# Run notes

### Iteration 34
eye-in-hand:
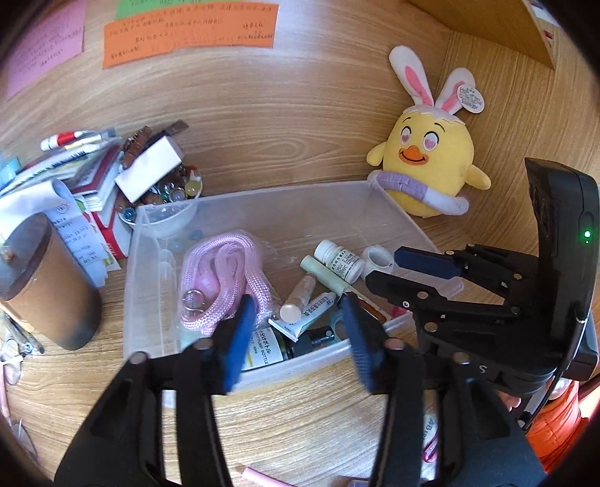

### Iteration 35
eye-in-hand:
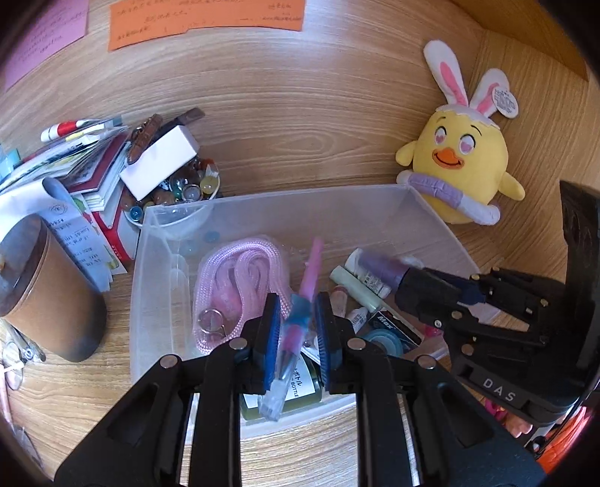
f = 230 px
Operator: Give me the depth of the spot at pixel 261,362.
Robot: approximately 0.072 meters
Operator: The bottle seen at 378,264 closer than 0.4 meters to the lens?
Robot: yep
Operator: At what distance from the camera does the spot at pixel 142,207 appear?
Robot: approximately 0.182 meters
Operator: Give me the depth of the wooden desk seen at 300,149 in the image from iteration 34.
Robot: approximately 0.334 meters
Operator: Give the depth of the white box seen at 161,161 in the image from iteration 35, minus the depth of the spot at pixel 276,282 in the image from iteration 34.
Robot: -0.066 meters
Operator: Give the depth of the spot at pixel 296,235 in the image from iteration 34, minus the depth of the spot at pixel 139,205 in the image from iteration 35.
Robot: 0.098 meters
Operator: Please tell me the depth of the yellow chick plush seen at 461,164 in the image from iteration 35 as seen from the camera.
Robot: approximately 0.232 meters
